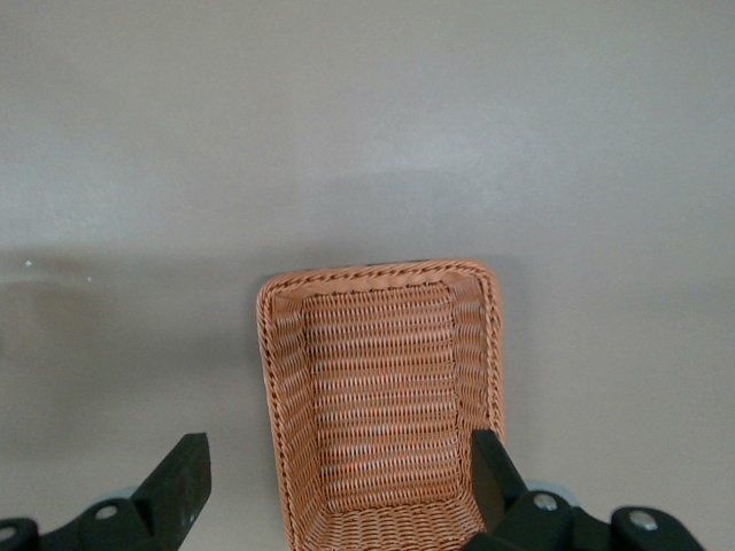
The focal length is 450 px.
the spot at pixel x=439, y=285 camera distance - 493 mm
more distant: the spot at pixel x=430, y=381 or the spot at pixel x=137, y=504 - The spot at pixel x=430, y=381
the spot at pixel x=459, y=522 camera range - 512 mm
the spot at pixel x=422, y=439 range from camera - 523 mm
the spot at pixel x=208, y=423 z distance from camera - 523 mm
